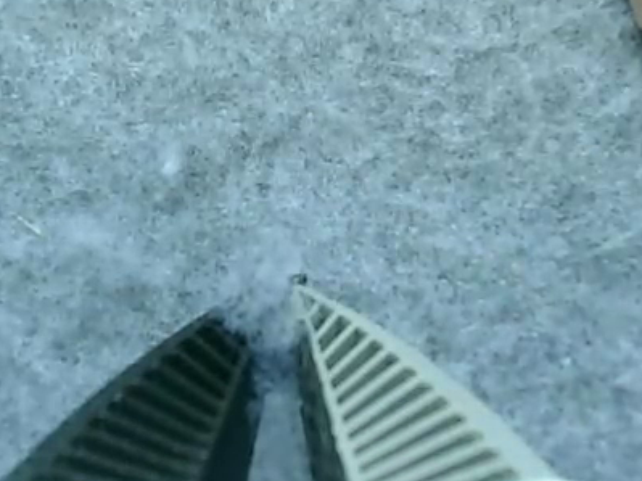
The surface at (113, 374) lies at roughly fourteen centimetres from the camera.
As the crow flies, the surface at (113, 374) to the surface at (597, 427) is nine centimetres.
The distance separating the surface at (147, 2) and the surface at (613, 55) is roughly nine centimetres.
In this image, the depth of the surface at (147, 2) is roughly fourteen centimetres.
